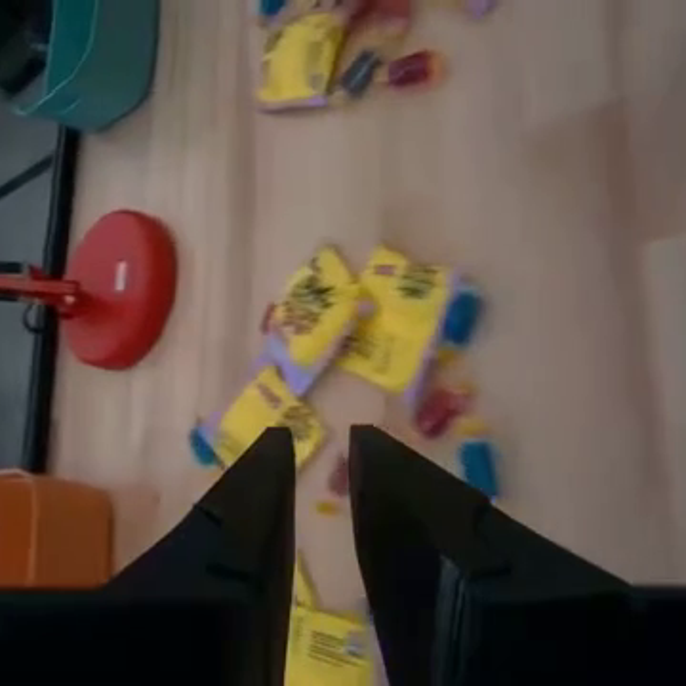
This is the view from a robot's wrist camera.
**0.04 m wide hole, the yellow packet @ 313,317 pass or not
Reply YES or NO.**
NO

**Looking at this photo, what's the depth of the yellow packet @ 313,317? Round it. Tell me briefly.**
Around 0.40 m.

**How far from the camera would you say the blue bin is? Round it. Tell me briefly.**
Roughly 0.56 m from the viewpoint.

